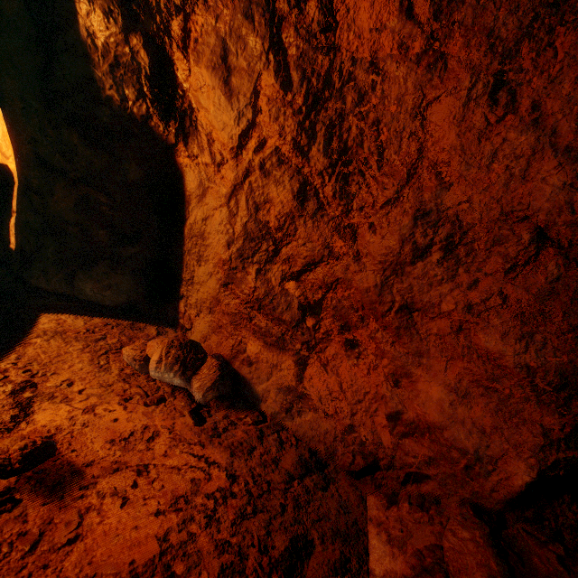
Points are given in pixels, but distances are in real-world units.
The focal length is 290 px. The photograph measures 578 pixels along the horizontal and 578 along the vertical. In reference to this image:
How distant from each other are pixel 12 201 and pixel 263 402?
241cm

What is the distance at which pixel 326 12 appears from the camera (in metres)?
1.31

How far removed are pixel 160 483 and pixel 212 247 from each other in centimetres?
120

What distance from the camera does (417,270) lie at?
1.32m

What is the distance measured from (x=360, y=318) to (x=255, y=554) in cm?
99

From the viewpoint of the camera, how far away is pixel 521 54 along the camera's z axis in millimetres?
1103

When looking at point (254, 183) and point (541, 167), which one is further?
point (254, 183)

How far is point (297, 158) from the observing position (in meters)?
1.49

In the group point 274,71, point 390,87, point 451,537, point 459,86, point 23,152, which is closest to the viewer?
point 451,537

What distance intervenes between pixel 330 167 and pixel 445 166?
0.52m

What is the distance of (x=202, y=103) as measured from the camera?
1599 mm

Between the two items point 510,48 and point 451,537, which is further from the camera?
point 510,48

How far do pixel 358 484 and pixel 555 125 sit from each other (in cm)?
166

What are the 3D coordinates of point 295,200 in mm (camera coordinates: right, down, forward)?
(36, -464, 1521)

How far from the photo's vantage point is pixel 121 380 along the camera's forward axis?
1510mm

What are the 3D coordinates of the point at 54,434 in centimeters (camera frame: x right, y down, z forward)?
(-91, 56, 112)

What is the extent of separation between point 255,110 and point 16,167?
1.80 meters

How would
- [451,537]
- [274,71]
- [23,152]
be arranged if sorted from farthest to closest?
[23,152]
[274,71]
[451,537]

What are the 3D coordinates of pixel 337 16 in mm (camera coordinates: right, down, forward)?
(217, -1223, 1298)

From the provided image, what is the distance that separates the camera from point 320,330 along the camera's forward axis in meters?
1.52

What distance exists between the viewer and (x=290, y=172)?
151 centimetres

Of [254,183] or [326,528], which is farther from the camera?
[254,183]

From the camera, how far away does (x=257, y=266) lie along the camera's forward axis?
1.63 m
